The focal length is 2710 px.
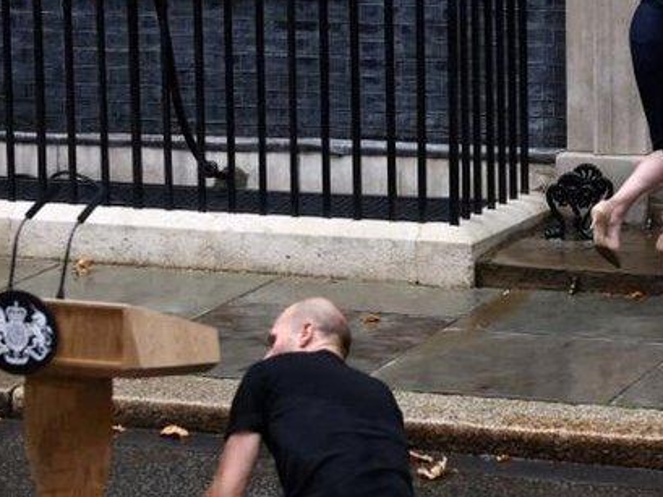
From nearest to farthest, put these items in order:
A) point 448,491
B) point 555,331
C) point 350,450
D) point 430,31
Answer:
point 350,450 < point 448,491 < point 555,331 < point 430,31

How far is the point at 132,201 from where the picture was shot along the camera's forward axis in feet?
38.8

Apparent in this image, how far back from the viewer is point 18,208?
38.5ft

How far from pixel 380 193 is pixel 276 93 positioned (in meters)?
0.71

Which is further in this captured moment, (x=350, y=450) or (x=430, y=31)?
(x=430, y=31)

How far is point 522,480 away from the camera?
8513 mm

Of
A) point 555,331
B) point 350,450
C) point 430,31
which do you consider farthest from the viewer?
point 430,31

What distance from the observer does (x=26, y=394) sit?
6217mm

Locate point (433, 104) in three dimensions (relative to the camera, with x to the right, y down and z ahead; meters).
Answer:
(0.45, -0.64, 12.02)

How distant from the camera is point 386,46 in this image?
10.9 metres

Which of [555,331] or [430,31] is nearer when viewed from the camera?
[555,331]

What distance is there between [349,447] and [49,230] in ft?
19.7

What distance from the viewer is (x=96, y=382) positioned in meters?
6.11

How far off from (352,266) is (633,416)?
8.15 ft

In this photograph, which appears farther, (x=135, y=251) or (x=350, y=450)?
(x=135, y=251)

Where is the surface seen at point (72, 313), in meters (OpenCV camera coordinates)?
(-0.56, 0.14, 5.88)

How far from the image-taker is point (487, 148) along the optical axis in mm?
11161

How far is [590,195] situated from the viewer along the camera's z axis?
444 inches

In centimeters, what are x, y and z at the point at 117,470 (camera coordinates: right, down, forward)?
(-69, 72, 878)

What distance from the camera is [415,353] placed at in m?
9.85

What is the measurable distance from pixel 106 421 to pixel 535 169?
5.97 metres

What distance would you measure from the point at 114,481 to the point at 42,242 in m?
3.17

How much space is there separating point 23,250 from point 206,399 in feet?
8.49
